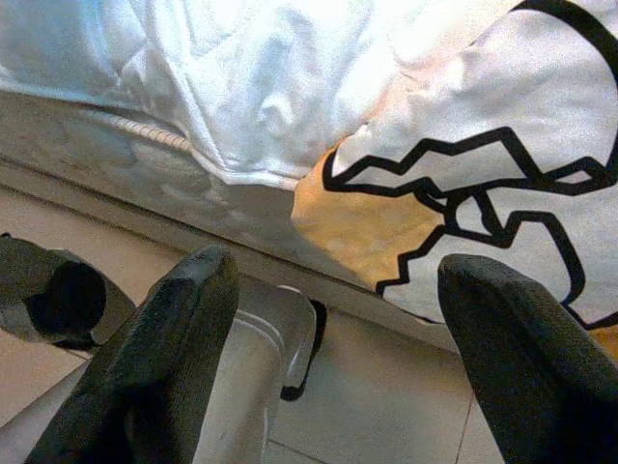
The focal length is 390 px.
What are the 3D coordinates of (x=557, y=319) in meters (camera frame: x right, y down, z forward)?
(0.043, 0.015, 0.067)

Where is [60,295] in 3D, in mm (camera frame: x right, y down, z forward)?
(-270, 71, 423)

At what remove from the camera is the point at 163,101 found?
251 mm

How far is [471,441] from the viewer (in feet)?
2.185

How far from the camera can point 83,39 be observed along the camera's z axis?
0.750 ft

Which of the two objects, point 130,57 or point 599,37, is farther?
point 130,57

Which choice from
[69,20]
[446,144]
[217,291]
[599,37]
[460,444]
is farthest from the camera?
[460,444]

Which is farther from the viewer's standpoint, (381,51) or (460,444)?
(460,444)

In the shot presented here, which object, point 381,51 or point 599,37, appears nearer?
point 599,37

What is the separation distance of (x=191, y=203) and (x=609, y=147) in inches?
13.75

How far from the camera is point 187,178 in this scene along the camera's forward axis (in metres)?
0.336

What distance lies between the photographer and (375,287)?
266 millimetres

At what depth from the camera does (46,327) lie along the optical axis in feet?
1.370

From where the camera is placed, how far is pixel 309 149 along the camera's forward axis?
0.225 meters

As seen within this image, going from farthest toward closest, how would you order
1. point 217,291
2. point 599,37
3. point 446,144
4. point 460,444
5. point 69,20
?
point 460,444 > point 69,20 > point 446,144 > point 599,37 > point 217,291

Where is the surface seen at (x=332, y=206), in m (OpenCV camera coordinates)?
(0.014, -0.013, 0.226)

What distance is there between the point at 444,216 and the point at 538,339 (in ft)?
0.490

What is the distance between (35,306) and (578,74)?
482 mm

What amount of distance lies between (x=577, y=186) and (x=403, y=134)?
0.079m

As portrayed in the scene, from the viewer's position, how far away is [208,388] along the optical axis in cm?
8.1

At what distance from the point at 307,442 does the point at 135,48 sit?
662mm

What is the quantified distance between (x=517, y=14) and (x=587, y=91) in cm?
4.0

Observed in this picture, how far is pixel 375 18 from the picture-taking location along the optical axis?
193mm
